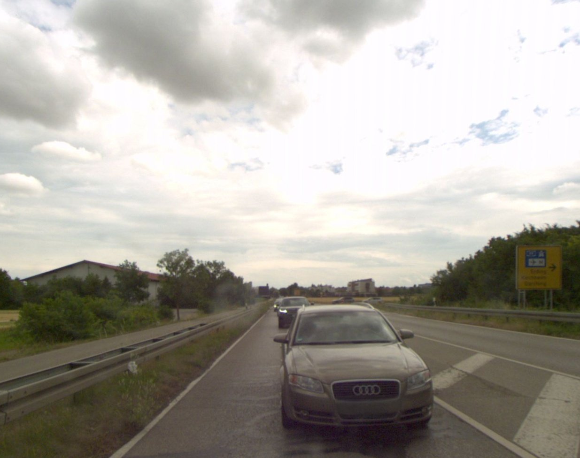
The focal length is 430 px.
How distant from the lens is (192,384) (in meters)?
8.24

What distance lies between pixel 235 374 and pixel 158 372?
1.89 metres

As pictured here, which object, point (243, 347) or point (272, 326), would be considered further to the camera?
point (272, 326)

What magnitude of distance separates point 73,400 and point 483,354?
10.0 metres

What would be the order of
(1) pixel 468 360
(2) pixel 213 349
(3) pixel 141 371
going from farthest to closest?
(2) pixel 213 349, (1) pixel 468 360, (3) pixel 141 371

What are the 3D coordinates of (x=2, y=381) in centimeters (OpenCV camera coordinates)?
(-660, 348, 910)

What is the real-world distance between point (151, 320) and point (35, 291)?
189ft

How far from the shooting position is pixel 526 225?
119 ft

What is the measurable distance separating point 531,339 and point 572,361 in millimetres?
5067

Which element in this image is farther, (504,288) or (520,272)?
(504,288)

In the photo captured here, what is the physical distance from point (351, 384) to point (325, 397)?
0.32 m

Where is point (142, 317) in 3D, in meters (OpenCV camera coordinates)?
(-10.21, 6.14, 28.43)

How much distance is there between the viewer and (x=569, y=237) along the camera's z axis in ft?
108

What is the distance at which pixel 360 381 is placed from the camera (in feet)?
14.3

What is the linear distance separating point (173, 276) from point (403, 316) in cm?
2157

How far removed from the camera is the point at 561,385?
7188mm

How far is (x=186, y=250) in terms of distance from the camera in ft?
129

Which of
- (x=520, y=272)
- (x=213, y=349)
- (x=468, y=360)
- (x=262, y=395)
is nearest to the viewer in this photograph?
(x=262, y=395)

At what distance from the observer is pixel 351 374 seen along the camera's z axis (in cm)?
446

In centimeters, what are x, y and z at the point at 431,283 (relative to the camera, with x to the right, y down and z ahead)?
(1527, 614, 4667)

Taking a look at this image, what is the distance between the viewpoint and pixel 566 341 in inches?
529

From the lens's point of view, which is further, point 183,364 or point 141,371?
point 183,364

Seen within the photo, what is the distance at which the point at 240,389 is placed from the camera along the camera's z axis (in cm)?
767
